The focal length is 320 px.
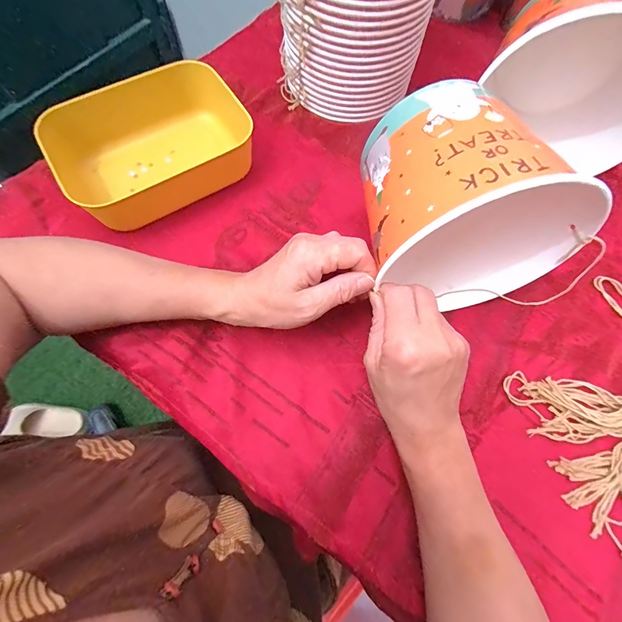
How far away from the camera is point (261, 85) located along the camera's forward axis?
1.395 feet

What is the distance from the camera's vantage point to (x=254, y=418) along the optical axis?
283 millimetres

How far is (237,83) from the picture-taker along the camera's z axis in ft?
1.381

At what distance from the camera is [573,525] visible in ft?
0.869

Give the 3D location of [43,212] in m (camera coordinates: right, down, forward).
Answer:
(-0.289, -0.107, 0.343)

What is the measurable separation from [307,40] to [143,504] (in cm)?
45.4

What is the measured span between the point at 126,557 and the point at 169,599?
0.119 ft

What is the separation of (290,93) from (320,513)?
47.9cm

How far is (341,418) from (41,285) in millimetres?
262

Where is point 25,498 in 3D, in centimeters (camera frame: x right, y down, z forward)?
(-16.0, 10.5, 17.8)

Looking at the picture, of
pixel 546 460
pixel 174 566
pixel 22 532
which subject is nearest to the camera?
pixel 22 532

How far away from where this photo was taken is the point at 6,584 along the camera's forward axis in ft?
0.470

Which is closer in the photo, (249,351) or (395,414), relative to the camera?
(395,414)

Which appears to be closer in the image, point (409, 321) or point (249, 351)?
point (409, 321)

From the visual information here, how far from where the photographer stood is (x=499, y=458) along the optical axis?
11.06 inches

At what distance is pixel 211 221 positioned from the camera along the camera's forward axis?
34.7 centimetres

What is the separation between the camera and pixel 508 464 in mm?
280

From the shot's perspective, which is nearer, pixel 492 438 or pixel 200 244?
pixel 492 438

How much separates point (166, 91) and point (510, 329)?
0.458m

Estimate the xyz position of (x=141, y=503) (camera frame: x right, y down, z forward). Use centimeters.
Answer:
(-11.7, 13.3, 21.9)

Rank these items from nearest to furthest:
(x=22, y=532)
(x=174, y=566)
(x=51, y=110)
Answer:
(x=22, y=532)
(x=174, y=566)
(x=51, y=110)

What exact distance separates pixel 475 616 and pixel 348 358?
193mm

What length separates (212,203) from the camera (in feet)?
1.171
